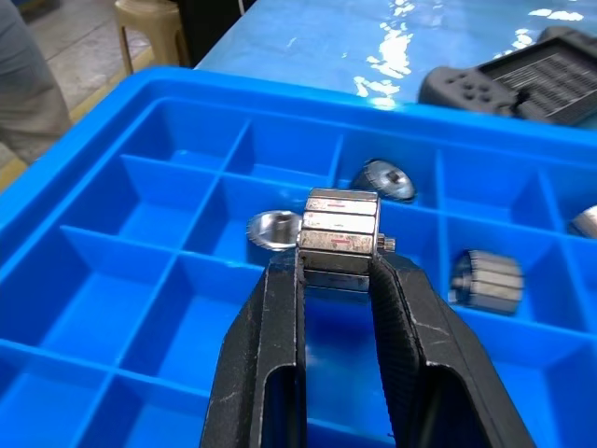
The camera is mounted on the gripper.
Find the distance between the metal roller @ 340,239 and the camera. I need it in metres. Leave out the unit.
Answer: 0.099
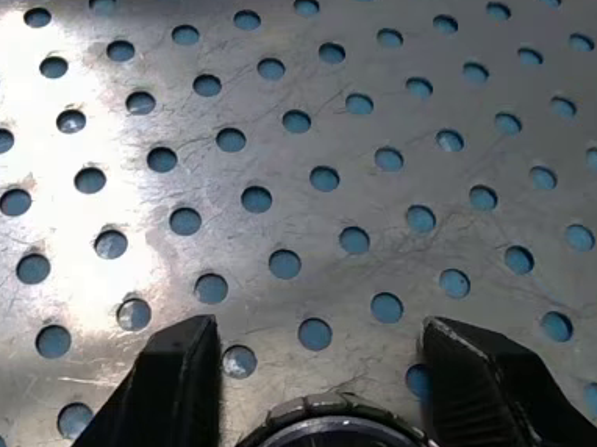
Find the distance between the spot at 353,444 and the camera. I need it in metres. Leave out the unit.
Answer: 0.081
